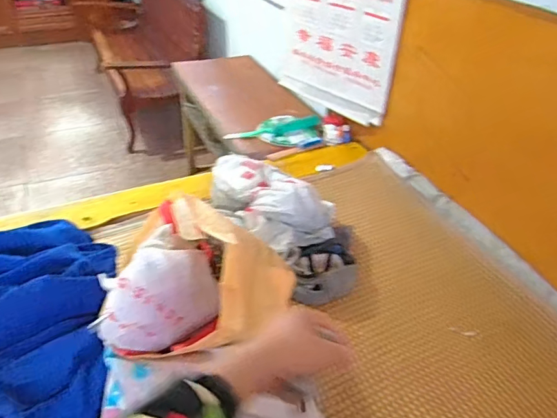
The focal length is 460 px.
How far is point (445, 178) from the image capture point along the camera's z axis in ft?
4.235

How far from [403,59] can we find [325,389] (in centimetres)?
90.6

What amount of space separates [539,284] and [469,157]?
35.0cm

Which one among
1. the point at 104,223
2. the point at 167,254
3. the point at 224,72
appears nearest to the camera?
the point at 167,254

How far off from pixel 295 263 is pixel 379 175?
44.5 centimetres

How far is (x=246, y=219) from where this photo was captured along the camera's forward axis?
1.098 m

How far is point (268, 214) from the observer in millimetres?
1068

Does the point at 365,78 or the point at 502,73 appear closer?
the point at 502,73

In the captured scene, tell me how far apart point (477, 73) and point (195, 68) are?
4.270ft

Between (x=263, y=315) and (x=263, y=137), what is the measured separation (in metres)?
0.902

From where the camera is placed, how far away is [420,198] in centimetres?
126.3

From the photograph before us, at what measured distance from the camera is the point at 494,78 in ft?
3.376

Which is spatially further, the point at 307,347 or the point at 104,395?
the point at 104,395

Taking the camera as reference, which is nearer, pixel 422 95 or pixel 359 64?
pixel 422 95

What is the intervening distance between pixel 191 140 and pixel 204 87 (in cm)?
34.9

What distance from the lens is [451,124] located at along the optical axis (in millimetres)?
1197

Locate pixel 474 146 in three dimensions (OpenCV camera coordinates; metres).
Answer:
(0.496, -0.157, 1.150)

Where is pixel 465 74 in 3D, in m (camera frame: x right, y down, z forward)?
(0.457, -0.328, 1.101)

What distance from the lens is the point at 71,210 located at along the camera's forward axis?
125.7 centimetres

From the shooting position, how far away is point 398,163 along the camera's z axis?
1365 millimetres

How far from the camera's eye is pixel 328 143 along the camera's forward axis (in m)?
1.568

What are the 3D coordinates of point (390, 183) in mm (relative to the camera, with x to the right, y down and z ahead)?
(325, -74, 1320)

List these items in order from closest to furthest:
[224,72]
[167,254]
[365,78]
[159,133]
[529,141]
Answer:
[167,254] → [529,141] → [365,78] → [224,72] → [159,133]
